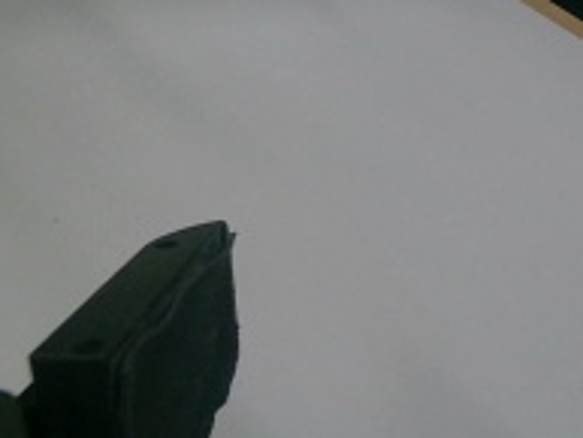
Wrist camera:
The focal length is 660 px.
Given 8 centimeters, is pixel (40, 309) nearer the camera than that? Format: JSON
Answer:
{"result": false}
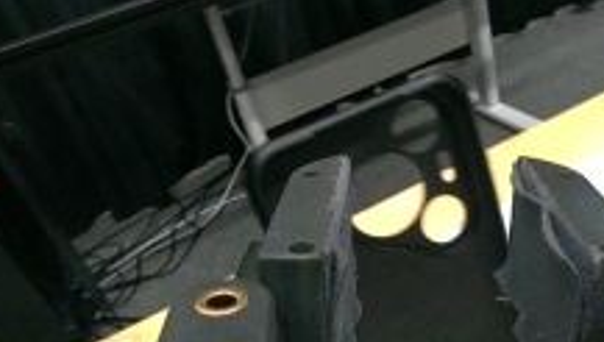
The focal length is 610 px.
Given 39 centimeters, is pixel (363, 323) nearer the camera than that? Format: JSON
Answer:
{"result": true}
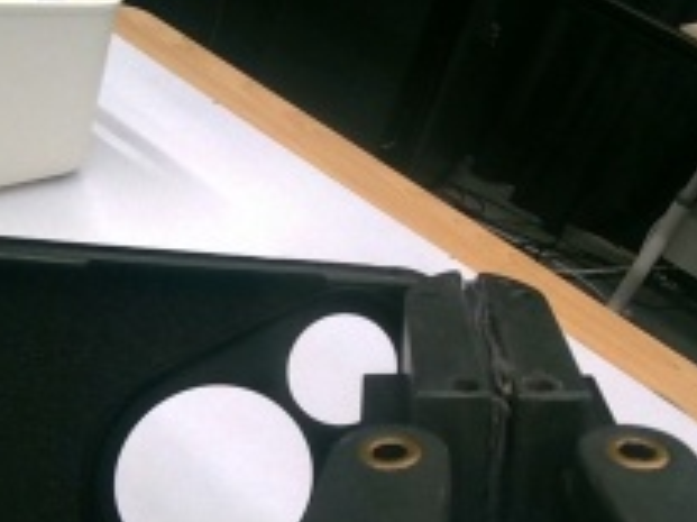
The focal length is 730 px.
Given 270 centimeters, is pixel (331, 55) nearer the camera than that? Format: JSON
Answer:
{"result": true}
